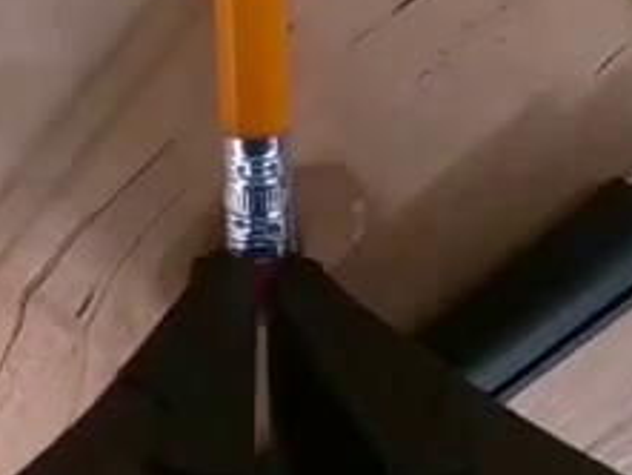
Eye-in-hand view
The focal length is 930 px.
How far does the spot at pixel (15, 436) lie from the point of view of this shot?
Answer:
roughly 11.4 centimetres
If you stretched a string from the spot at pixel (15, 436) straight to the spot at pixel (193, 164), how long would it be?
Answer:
roughly 4.2 centimetres
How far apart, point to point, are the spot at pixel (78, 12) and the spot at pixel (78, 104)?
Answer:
roughly 1.0 centimetres
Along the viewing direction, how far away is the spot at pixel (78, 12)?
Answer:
roughly 9.6 centimetres
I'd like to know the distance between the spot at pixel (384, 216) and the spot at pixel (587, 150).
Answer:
roughly 2.4 centimetres
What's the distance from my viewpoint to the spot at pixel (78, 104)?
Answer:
roughly 10.0 centimetres
